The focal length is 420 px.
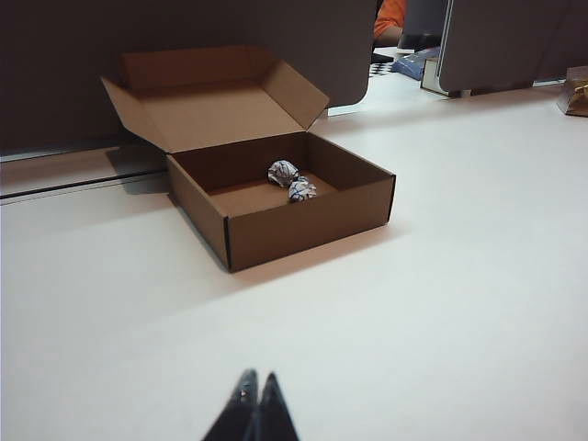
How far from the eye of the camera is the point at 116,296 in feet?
1.22

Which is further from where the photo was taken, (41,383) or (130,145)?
(130,145)

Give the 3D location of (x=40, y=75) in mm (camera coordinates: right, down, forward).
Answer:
(-368, -206, 591)

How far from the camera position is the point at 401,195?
555 mm

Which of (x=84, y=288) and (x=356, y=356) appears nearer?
(x=356, y=356)

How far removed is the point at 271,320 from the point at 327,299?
5.5 cm

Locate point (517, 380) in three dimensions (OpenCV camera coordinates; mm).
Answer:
(155, 115, 302)

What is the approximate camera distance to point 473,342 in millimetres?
333

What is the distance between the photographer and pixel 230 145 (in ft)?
1.79

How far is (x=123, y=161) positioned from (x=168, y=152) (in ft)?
0.56

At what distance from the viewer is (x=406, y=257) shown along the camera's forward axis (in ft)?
1.42

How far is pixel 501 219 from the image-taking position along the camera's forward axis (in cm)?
50.4

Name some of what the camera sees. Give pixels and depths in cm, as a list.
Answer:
- paper box (312, 221): 42.6 cm

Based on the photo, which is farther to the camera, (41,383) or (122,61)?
(122,61)

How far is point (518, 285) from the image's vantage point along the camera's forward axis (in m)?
0.40

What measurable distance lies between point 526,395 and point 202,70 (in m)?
0.61

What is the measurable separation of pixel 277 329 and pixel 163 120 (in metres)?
0.36

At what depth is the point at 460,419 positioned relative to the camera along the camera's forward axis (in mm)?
274
